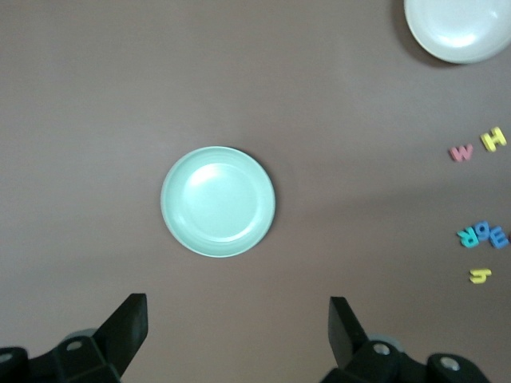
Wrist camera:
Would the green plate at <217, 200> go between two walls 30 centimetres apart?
yes
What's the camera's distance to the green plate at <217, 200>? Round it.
The green plate at <217, 200> lies at roughly 57 centimetres from the camera.
